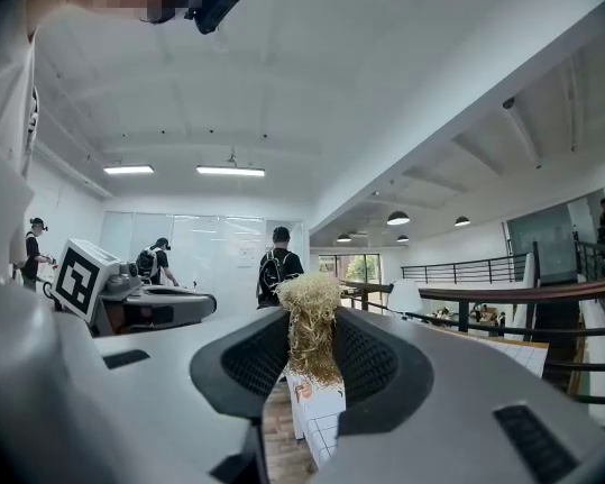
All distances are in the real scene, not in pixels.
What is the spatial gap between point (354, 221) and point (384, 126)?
4.945m

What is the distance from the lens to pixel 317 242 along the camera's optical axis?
252.73 inches

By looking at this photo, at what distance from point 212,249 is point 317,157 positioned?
3006 millimetres

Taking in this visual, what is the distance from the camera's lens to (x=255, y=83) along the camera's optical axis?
1858 millimetres

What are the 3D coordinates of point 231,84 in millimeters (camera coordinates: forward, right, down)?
(1841, -1111, -2287)

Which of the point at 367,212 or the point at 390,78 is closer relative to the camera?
the point at 390,78

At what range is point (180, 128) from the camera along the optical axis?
2.562 meters

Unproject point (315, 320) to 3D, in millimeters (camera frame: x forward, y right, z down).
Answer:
(105, 8, 51)

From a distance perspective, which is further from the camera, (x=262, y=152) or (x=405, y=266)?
(x=405, y=266)

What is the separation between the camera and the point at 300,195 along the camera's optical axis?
3.988m

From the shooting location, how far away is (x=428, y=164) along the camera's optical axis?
3314 millimetres

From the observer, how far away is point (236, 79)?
1.758 m

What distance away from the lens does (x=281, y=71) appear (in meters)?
1.668

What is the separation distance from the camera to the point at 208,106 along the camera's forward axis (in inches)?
85.52

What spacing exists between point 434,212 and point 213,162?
7.189m

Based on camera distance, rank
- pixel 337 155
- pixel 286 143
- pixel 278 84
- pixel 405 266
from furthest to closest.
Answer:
pixel 405 266, pixel 286 143, pixel 337 155, pixel 278 84

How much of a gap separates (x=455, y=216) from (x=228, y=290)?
705.5cm

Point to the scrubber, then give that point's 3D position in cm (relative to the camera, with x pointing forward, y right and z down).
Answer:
(312,322), at (10.5, 0.6, 5.2)
